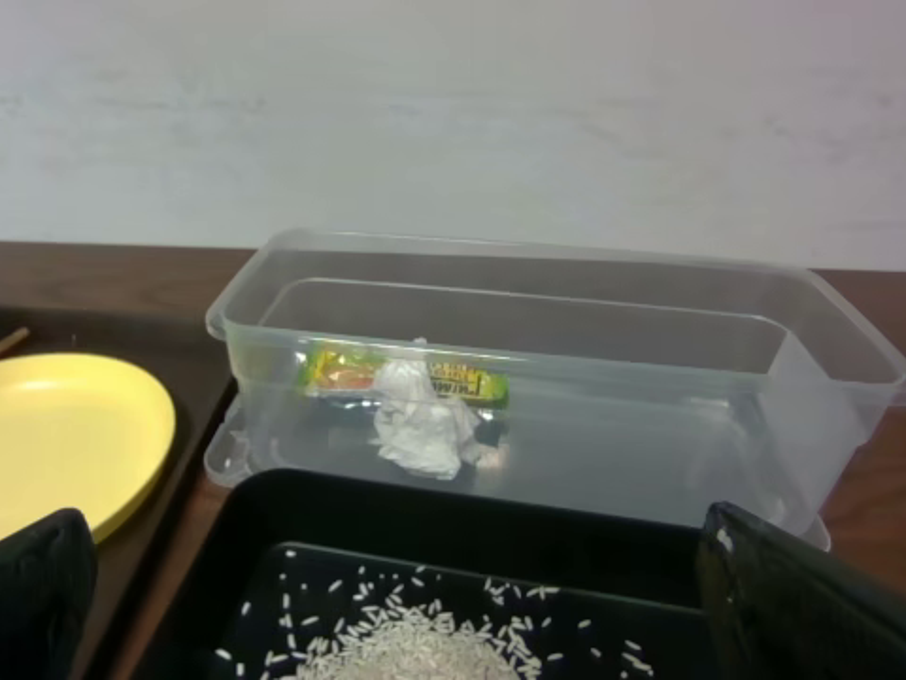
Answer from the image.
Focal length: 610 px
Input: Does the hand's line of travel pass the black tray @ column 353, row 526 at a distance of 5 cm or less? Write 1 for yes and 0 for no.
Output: 0
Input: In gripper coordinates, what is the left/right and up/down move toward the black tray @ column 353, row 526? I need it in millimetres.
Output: You'd move 15 mm to the left and 128 mm down.
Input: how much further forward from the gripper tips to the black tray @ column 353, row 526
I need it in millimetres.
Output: The black tray @ column 353, row 526 is 152 mm ahead.
